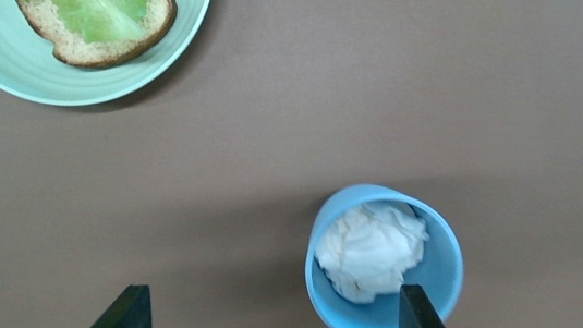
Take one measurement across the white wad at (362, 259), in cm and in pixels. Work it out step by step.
Real size ≈ 6.4 cm
Edge pixels: (338, 294), (398, 209)
Size in the image = √((398 - 338)² + (294 - 209)²) = 104 px
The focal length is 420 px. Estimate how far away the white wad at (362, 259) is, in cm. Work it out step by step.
Depth = focal length · real size / size in the image = 420 · 6.4 / 104 = 25.8 cm
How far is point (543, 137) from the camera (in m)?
0.311
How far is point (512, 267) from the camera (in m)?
0.313
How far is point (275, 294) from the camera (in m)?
0.314
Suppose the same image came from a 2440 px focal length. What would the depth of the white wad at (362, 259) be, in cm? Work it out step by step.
Depth = focal length · real size / size in the image = 2440 · 6.4 / 104 = 150.2 cm
